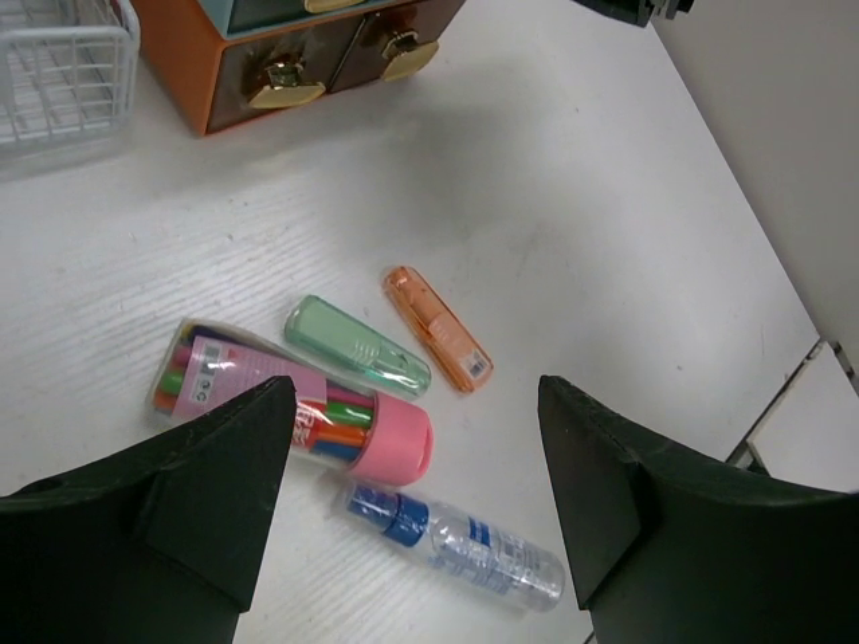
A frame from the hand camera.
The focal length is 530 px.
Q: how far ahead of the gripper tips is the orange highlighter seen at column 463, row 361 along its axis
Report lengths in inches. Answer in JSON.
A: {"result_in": 3.8}
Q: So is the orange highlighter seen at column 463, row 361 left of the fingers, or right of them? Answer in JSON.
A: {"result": "right"}
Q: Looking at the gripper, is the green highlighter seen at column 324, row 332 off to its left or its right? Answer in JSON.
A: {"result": "left"}
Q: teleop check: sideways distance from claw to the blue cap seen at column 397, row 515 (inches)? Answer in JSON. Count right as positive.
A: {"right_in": -0.4}
